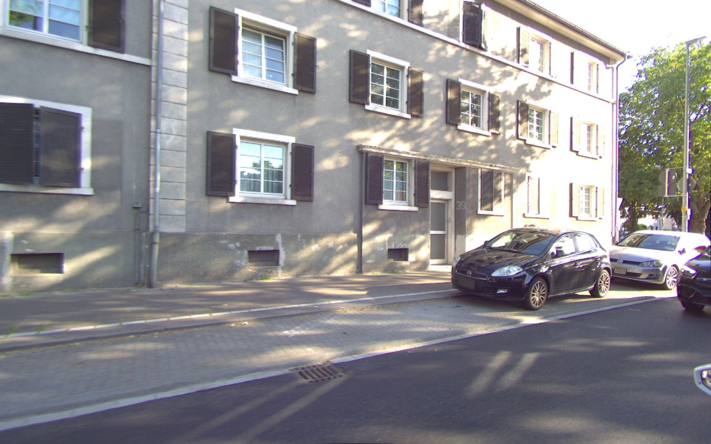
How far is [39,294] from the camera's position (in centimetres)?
677

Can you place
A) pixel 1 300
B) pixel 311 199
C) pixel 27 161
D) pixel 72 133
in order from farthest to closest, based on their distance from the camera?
pixel 311 199, pixel 72 133, pixel 27 161, pixel 1 300

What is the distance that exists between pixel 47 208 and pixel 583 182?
767 inches

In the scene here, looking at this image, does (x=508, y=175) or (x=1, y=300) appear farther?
(x=508, y=175)

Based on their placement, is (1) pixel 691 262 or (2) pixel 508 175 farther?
(2) pixel 508 175

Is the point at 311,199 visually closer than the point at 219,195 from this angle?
No

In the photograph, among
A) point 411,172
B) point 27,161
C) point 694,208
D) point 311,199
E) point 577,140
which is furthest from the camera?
point 694,208

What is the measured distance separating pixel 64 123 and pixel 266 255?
4.90 m

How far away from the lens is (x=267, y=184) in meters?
9.77

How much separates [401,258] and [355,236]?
1.75 m

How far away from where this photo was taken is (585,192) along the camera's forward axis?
17469mm

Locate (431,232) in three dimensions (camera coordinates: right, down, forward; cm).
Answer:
(255, 26, 1267)

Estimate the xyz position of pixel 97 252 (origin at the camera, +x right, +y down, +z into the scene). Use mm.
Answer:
(-5360, 549, 7500)

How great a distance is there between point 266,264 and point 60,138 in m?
4.85

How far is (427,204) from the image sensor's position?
40.5 ft

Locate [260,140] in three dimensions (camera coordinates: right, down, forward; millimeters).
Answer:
(-2482, -2065, 9291)

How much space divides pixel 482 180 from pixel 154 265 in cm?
1058

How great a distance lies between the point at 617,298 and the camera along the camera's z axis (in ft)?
26.1

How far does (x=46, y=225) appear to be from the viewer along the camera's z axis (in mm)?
7173

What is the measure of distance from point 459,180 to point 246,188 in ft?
24.0

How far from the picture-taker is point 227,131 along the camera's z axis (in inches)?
341

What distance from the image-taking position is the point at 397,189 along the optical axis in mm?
11900

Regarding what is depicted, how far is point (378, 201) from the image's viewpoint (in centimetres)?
1076
